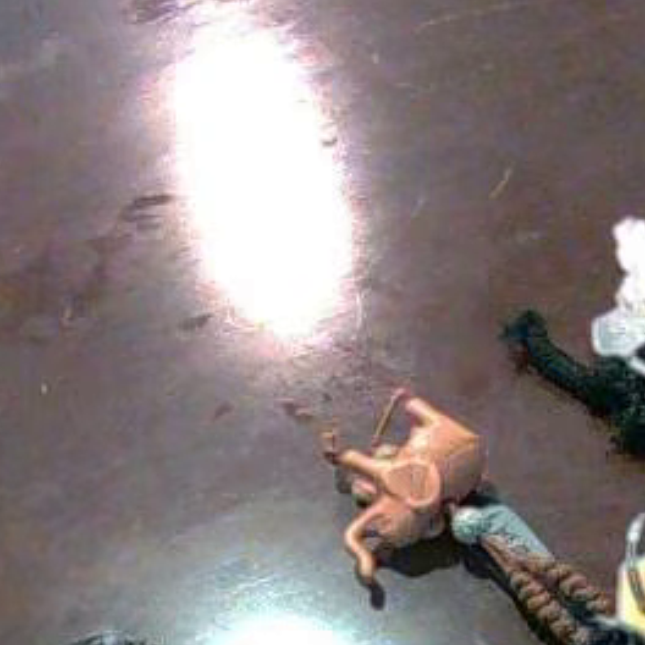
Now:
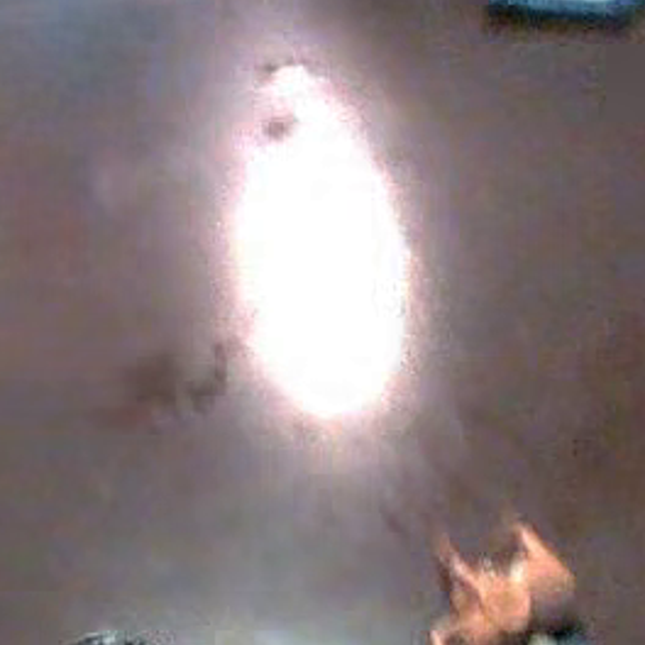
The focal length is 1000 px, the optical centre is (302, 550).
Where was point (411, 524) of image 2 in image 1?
[309, 407]
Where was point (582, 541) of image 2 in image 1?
[489, 400]
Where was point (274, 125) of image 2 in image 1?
[146, 0]
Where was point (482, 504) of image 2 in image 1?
[384, 378]
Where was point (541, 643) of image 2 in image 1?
[459, 510]
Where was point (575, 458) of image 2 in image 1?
[482, 320]
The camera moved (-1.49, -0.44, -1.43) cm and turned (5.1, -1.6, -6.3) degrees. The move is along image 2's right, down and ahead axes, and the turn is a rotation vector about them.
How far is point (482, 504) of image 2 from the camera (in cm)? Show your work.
Same point in image 1: (384, 378)
Lens distortion: small
Without the rotation = (384, 378) rotated by (-5.1, 1.6, 6.3) degrees = (425, 479)
Disparity in x = 425 - 482 = -57 px
Pixels from centre = 425 - 302 = 123 px
Depth = (focal length * move right - pixels from centre * move ahead) / disparity = (1000 * (-1.49) - 123 * (-1.43)) / (-57) = (-1490 - (-175.89)) / (-57) = -1314.11 / (-57) = 23.1 cm
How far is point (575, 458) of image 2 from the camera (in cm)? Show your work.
Same point in image 1: (482, 320)
Lens distortion: small
Without the rotation = (482, 320) rotated by (-5.1, 1.6, 6.3) degrees = (527, 433)
Disparity in x = 527 - 575 = -48 px
Pixels from centre = 527 - 302 = 225 px
Depth = (focal length * move right - pixels from centre * move ahead) / disparity = (1000 * (-1.49) - 225 * (-1.43)) / (-48) = (-1490 - (-321.75)) / (-48) = -1168.25 / (-48) = 24.3 cm
